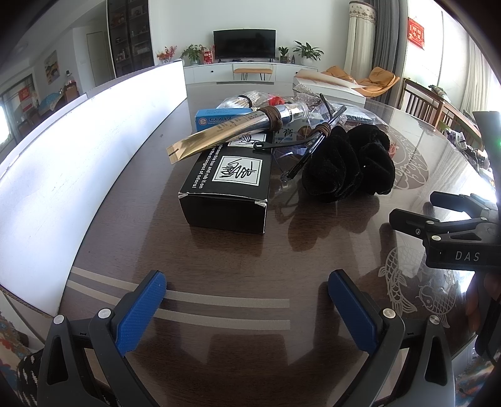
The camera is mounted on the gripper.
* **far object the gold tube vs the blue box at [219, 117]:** blue box
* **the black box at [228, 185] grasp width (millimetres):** 57
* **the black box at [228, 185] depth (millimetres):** 121
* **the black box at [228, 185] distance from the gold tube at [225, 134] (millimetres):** 58
